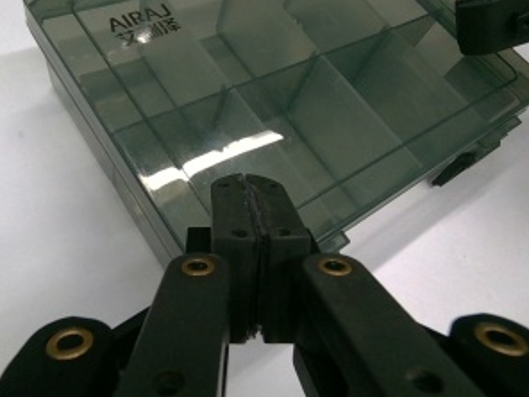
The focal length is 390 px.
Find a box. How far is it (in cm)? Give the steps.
Location: (268, 93)
Edges: (79, 129), (512, 129)
Size in pixels = 512 - 79 = 433 px
Real size: about 19.1 cm
Distance from the camera = focal length * real size / size in pixels = 390 * 19.1 / 433 = 17.2 cm
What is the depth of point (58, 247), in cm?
14.7
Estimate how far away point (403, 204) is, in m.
0.193
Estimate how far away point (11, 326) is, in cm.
13.2
